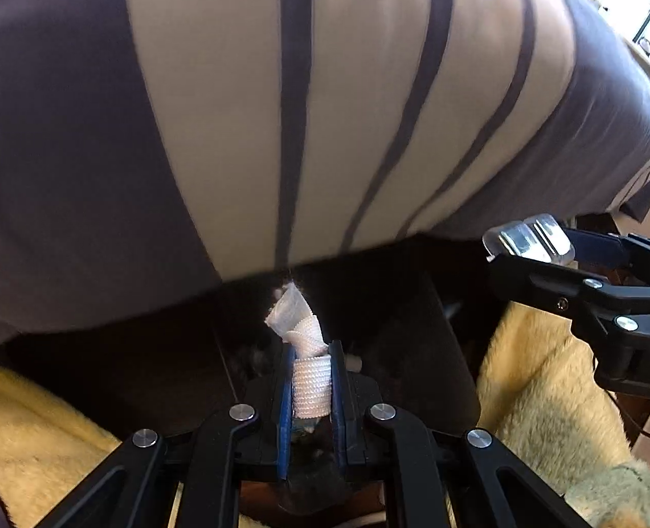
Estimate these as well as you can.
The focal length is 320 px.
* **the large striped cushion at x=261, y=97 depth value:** 0.093 m
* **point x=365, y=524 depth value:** 0.295 m
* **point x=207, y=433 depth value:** 0.060 m
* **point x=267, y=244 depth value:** 0.193 m
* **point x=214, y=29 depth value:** 0.067 m
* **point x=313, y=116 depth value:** 0.108 m
